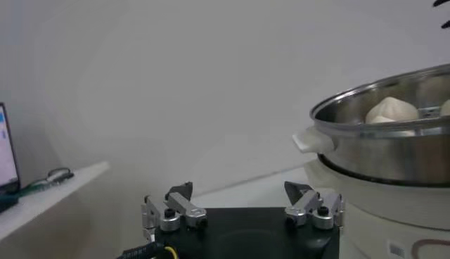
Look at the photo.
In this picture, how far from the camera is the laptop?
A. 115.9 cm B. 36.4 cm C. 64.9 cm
C.
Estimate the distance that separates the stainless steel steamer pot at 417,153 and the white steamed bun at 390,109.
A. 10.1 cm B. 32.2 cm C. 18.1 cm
C.
